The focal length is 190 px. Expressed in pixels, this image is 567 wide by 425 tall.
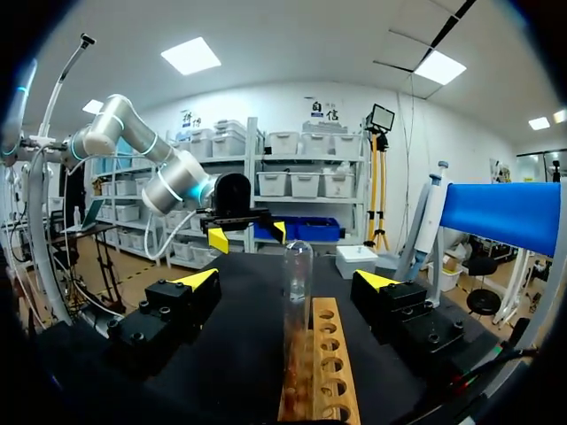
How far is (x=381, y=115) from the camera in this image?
1.416 metres

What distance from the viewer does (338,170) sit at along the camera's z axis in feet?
5.276

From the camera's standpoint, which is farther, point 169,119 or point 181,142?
point 169,119

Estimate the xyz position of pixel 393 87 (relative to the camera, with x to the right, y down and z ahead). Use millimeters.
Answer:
(1580, -1775, 2019)

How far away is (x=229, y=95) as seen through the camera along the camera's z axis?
2.355 m

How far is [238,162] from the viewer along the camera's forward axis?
2.019m

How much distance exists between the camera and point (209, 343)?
23.1 cm

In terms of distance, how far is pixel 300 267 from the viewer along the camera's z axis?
12.2cm

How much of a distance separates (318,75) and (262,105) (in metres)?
0.901

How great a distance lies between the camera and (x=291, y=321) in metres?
0.128

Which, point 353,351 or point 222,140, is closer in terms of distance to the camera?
point 353,351

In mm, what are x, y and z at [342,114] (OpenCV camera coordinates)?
(741, -1241, 2228)

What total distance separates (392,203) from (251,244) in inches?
73.41

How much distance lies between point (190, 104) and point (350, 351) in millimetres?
3350

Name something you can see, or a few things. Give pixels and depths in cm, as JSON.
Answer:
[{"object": "tube", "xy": [298, 274], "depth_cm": 12.3}]

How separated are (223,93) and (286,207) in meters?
1.993

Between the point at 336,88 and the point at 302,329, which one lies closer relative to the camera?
the point at 302,329

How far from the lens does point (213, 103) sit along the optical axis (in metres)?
2.385
